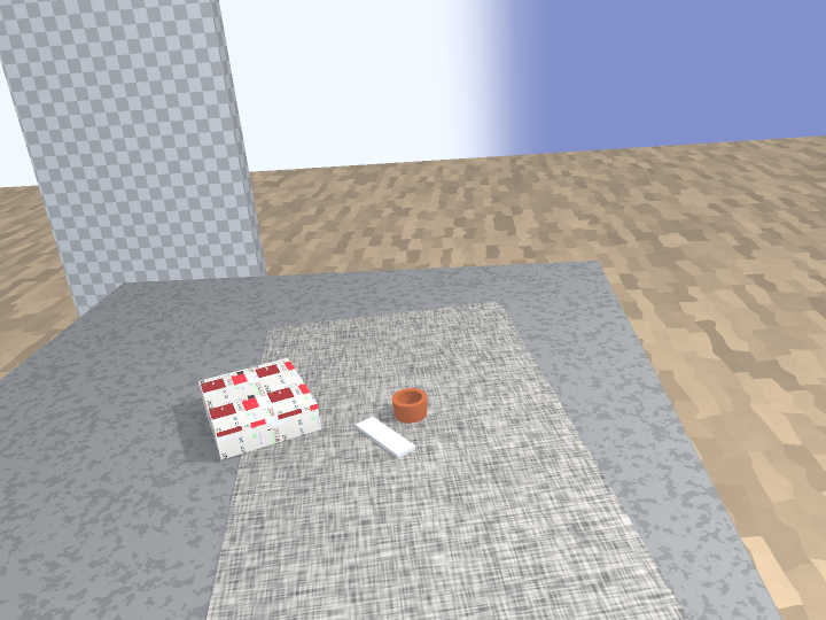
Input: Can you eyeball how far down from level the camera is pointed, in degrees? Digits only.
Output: 24
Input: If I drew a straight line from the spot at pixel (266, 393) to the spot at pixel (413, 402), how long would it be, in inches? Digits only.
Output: 5.5
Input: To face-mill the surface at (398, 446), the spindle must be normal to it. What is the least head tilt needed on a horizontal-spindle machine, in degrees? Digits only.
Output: 89
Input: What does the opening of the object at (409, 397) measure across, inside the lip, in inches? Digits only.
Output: 0.9
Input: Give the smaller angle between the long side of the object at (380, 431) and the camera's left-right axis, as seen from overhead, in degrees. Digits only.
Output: 52
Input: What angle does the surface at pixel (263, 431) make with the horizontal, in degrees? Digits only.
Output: 90
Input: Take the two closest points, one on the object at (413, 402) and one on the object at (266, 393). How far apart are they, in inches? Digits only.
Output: 2.7
